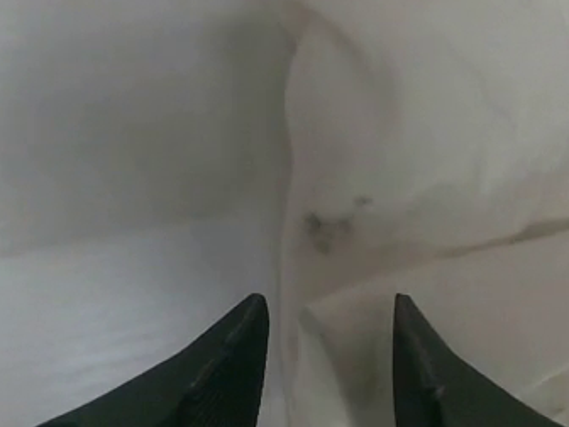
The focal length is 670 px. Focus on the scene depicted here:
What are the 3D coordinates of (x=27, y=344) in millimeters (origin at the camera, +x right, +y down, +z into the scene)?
(-63, 33, 171)

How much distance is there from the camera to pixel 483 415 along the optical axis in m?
0.079

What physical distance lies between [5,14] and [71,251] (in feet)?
0.182

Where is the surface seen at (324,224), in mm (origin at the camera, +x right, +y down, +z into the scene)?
(11, 3, 174)

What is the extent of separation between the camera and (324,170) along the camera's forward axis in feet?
0.556

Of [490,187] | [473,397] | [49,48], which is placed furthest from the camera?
[490,187]

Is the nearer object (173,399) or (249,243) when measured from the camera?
(173,399)

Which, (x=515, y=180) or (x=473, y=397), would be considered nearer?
(x=473, y=397)

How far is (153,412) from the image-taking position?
0.084 meters

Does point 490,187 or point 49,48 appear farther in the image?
point 490,187

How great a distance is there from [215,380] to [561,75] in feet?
0.432

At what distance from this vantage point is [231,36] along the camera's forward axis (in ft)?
0.538

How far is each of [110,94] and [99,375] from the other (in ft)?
0.240

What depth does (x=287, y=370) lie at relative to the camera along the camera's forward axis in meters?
0.190

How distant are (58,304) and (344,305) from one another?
0.071m

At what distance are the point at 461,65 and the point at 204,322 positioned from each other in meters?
0.097

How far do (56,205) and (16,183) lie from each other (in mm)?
10

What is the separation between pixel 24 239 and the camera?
0.163m

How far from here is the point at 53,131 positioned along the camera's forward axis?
0.158 metres

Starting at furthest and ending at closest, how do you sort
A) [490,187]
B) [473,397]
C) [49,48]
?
1. [490,187]
2. [49,48]
3. [473,397]

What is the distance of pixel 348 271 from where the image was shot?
17.6 cm

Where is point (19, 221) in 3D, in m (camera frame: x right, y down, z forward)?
(-0.061, 0.002, 0.162)

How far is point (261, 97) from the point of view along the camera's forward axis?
17.0 centimetres
